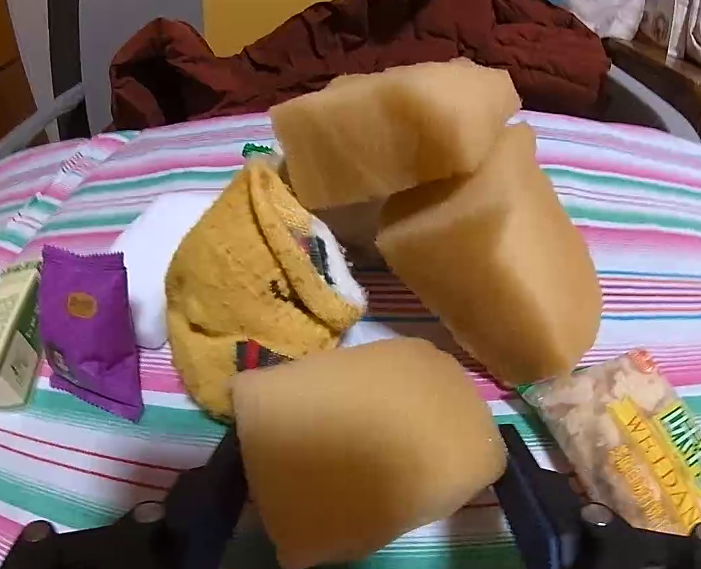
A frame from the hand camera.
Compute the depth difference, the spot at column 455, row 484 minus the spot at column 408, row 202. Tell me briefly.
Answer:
Close to -3.8 cm.
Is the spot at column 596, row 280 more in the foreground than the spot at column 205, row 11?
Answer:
yes
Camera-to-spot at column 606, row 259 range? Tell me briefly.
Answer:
About 18.7 cm from the camera.
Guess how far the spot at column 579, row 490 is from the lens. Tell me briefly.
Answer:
Somewhere near 11.0 cm.
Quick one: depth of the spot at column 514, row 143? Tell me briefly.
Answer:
11.4 cm.
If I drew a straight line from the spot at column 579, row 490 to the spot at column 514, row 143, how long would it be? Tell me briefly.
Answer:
They're about 11.3 cm apart.
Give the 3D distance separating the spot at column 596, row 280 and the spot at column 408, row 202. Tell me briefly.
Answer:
Estimated: 7.5 cm.
